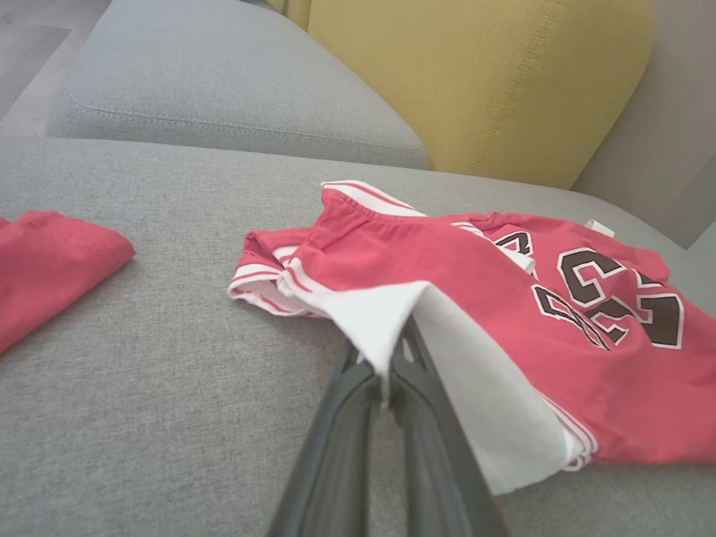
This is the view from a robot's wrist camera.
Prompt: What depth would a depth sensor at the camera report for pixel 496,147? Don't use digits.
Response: Sixty-two centimetres

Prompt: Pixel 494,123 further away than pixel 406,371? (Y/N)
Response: Y

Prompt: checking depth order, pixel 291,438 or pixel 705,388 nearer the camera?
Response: Pixel 291,438

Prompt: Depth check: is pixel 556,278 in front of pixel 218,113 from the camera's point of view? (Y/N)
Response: Y

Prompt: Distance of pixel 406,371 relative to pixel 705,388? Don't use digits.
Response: Twenty-six centimetres

